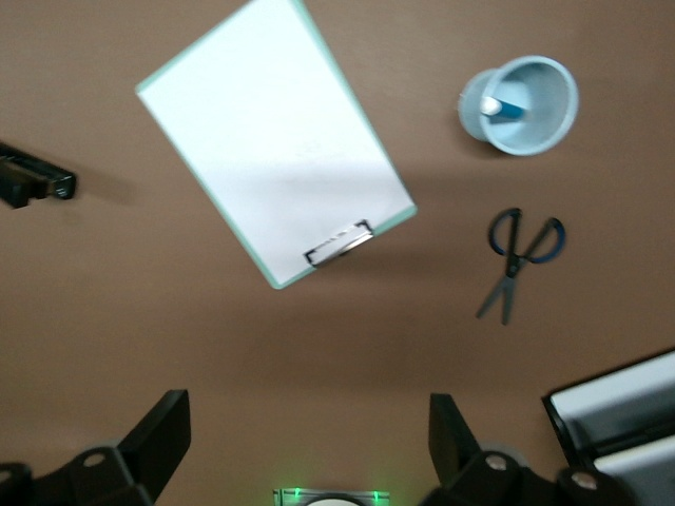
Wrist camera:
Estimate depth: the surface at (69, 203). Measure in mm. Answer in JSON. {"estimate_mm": 545}
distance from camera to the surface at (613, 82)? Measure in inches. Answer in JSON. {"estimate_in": 18.4}
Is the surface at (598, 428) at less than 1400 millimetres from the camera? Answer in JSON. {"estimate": true}
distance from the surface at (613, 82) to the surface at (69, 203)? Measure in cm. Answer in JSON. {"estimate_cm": 69.8}
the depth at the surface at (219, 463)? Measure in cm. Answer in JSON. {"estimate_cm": 67.8}
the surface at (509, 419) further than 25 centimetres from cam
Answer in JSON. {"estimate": true}
